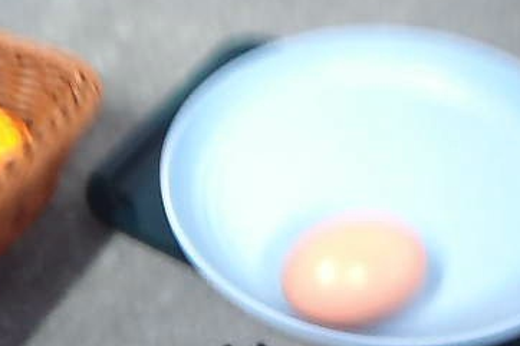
Q: How wide is the egg from the gripper's point of view in cm? Digits only.
A: 5.4
Q: Of the egg and the blue plate, which has the smaller depth?
A: egg
